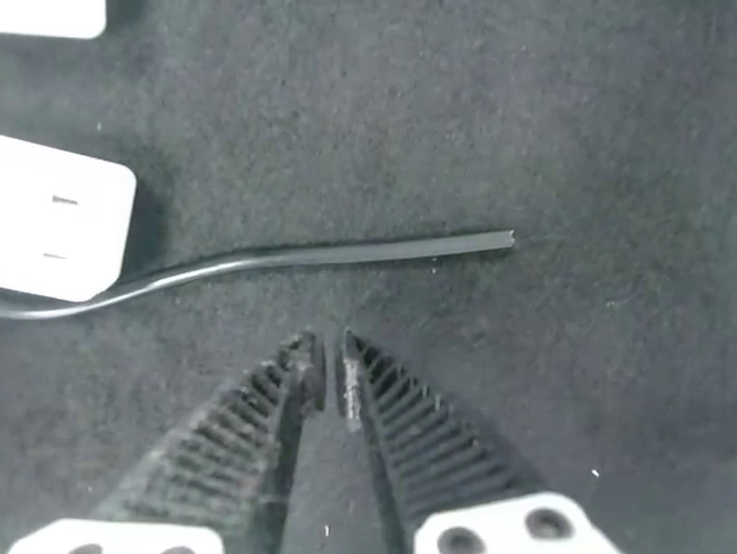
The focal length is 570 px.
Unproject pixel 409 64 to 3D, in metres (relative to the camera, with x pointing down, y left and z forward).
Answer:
(-0.052, -0.010, 0.137)

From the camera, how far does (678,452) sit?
164mm

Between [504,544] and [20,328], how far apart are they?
0.121 metres

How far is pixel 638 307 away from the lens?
0.509 feet

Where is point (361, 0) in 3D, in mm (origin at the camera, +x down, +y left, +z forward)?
(-65, 2, 134)

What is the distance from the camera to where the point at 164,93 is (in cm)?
13.2

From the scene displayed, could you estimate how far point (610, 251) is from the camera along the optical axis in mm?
152

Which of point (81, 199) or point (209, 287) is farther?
point (209, 287)

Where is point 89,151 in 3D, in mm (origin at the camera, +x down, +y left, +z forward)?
(-29, 65, 132)

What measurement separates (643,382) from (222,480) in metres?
0.123

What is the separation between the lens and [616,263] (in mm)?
152

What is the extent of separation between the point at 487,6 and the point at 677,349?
4.14 inches

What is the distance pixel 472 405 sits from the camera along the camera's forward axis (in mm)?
154

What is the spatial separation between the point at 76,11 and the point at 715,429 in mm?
196

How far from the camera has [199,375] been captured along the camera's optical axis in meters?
0.143

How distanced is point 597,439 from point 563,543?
95 millimetres

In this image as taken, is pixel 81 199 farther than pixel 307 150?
No

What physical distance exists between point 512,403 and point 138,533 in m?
0.106

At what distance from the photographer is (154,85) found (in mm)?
132

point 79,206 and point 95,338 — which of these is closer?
point 79,206

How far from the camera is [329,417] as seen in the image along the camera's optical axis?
0.148 metres
